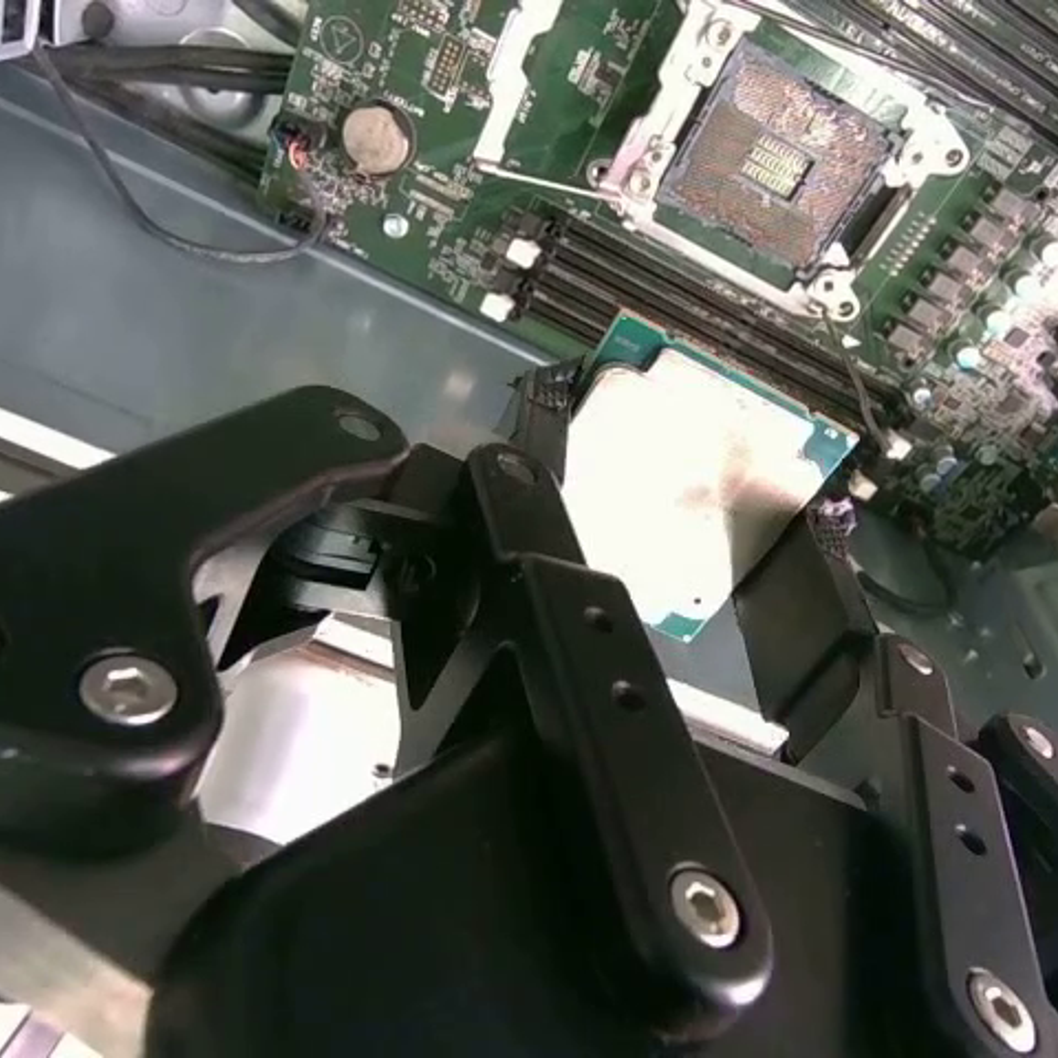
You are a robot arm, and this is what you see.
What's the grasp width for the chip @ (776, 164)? About 5.7 centimetres
